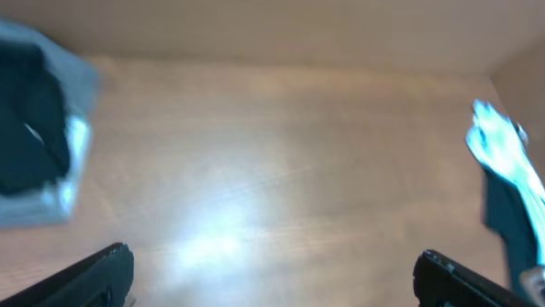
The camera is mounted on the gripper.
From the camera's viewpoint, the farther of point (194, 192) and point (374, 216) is point (374, 216).
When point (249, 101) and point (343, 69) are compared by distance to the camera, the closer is point (249, 101).
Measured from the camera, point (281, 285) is 0.528 m away.
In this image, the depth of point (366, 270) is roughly 0.589 m.
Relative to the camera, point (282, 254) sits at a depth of 0.550 m.
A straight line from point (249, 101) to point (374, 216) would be 0.368 m long.
